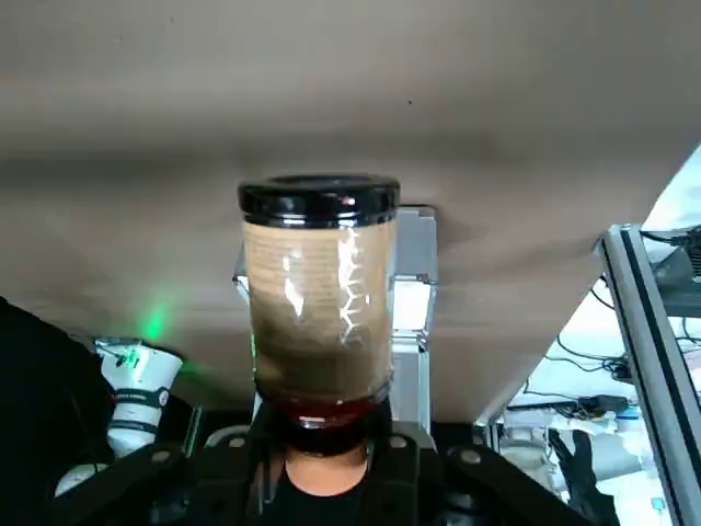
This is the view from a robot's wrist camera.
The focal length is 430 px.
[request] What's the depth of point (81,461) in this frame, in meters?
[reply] 0.976 meters.
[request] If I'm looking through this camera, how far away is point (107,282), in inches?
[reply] 32.2 inches.
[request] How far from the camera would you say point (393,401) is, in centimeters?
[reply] 61.9 centimeters.
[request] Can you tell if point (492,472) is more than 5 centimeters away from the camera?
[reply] Yep.
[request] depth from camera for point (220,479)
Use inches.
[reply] 3.5 inches.
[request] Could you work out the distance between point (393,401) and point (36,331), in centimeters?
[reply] 89.3 centimeters.
